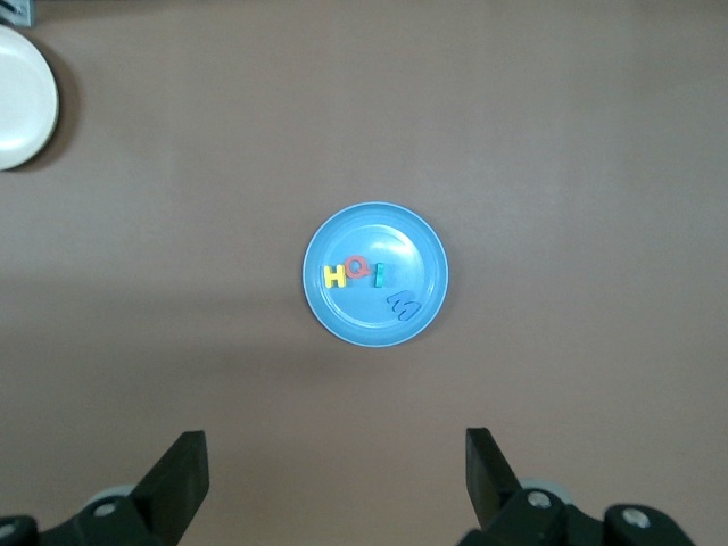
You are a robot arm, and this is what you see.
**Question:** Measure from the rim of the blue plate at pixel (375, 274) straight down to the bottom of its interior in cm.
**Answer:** 1.8 centimetres.

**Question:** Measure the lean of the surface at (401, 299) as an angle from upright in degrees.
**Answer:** 84°.

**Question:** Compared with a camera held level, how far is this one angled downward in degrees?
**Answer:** 85°.

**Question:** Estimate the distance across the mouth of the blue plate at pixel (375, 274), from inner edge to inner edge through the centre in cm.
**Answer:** 18.5 centimetres.

